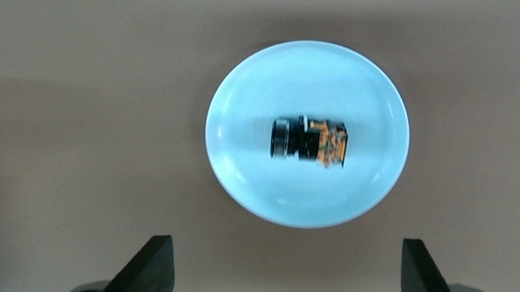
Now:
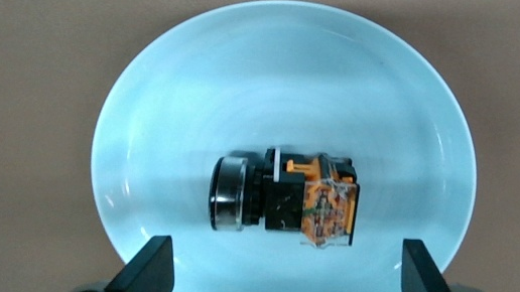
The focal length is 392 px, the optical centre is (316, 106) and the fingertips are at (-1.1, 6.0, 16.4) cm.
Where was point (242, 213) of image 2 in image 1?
[287, 149]
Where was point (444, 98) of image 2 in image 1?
[393, 93]
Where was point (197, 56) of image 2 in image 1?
[263, 66]
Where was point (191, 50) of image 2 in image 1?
[261, 63]
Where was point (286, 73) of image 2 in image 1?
[311, 76]
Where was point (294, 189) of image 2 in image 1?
[315, 136]
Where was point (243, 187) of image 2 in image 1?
[288, 135]
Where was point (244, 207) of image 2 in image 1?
[288, 146]
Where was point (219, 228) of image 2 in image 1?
[274, 157]
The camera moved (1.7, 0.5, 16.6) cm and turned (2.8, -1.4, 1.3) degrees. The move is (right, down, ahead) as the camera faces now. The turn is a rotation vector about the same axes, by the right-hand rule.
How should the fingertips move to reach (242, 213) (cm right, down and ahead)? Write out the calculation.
In image 1: (287, 149)
Lens distortion: small
With the camera's turn undone = (287, 149) rotated by (-2.8, 1.4, -1.3) degrees = (298, 169)
Parallax in x = 298 - 242 = 56 px
Pixels from centre = 298 - 316 = -18 px
Depth = (focal length * move right - pixels from centre * move ahead) / parallax = (392 * 1.7 - (-18) * 16.6) / 56 = (666.4 - (-298.8)) / 56 = 965.2 / 56 = 17.2 cm
Right of the camera = (x - centre x) * depth / focal length = (242 - 316) * 17.2 / 392 = -3.2 cm
Down from the camera = (y - centre y) * depth / focal length = (213 - 106) * 17.2 / 392 = 4.7 cm
Offset = (right, down, depth) - fingertips = (-3.2, 4.7, 17.2) - (-1.1, 6.0, 16.4) = (-2.1, -1.3, 0.8) cm
Would closing now pinch that exact spot? maybe
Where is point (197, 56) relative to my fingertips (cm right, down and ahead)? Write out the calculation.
In image 1: (263, 66)
Lens distortion: small
With the camera's turn undone = (263, 66) rotated by (-2.8, 1.4, -1.3) degrees = (272, 86)
Parallax in x = 272 - 197 = 75 px
Pixels from centre = 272 - 316 = -44 px
Depth = (focal length * move right - pixels from centre * move ahead) / parallax = (392 * 1.7 - (-44) * 16.6) / 75 = (666.4 - (-730.4)) / 75 = 1396.8 / 75 = 18.6 cm
Right of the camera = (x - centre x) * depth / focal length = (197 - 316) * 18.6 / 392 = -5.6 cm
Down from the camera = (y - centre y) * depth / focal length = (56 - 106) * 18.6 / 392 = -2.4 cm
Offset = (right, down, depth) - fingertips = (-5.6, -2.4, 18.6) - (-1.1, 6.0, 16.4) = (-4.5, -8.4, 2.2) cm
Would closing now pinch that exact spot? no
